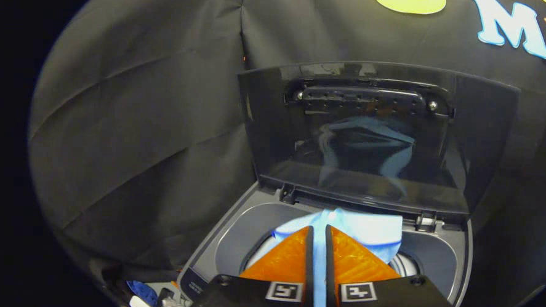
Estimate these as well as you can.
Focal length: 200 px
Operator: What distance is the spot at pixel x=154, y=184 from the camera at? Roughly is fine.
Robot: 63 centimetres.
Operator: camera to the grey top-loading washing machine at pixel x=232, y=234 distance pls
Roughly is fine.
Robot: 28 centimetres.
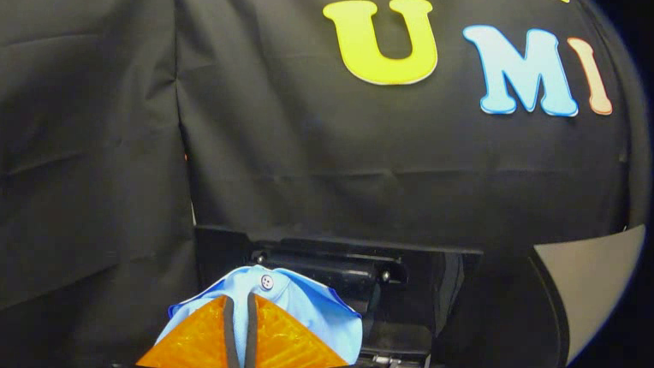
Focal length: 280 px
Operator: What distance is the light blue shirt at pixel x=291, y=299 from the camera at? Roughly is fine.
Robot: 14 centimetres.
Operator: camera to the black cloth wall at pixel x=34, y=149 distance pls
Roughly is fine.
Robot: 37 centimetres.
